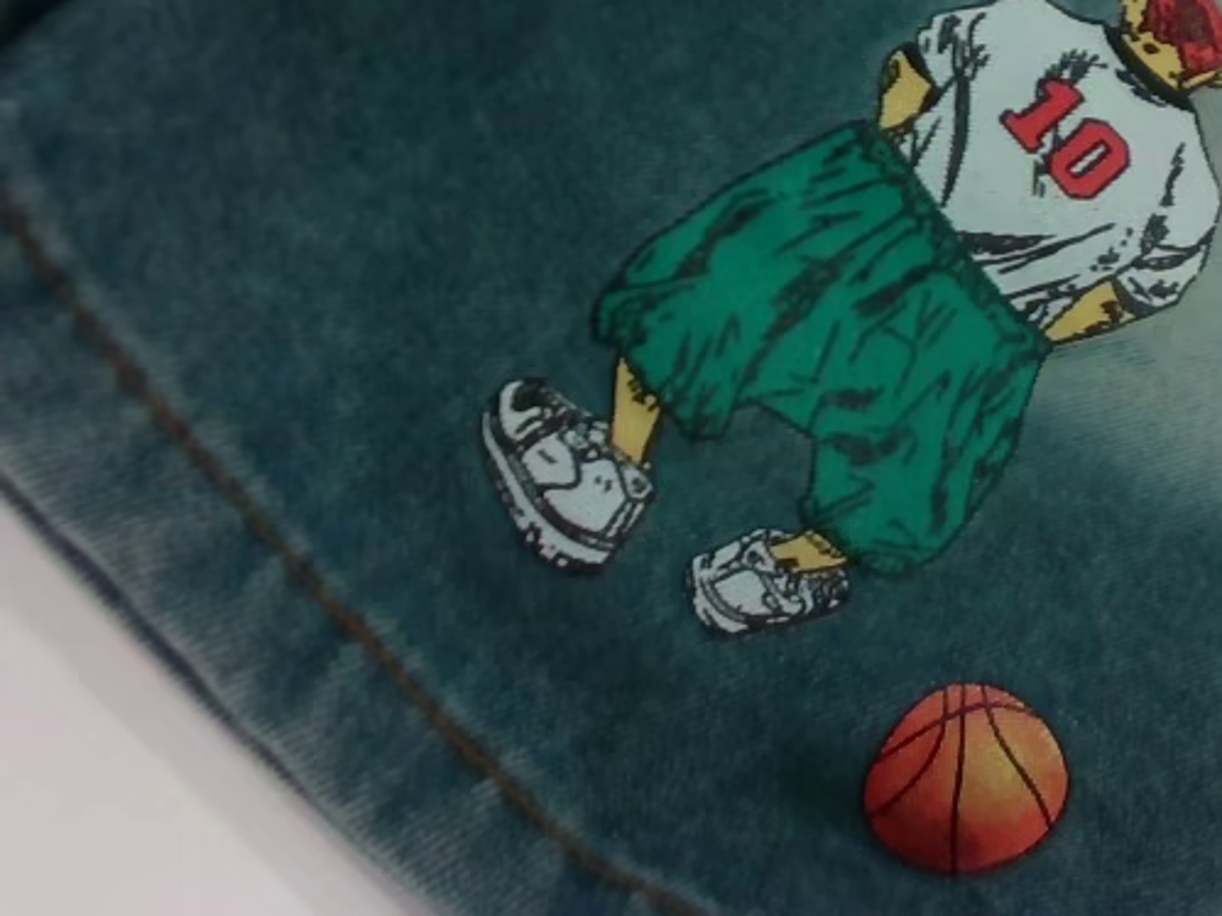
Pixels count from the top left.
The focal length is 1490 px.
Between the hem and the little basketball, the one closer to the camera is the hem.
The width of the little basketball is 2.9 centimetres.
